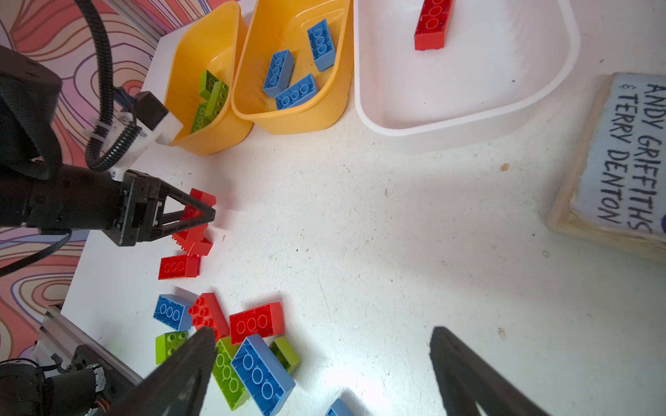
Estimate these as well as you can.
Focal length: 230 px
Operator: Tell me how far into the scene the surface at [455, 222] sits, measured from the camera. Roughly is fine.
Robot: 9 in
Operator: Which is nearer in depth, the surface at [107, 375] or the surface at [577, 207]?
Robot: the surface at [577, 207]
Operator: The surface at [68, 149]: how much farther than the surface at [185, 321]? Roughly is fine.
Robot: 9 in
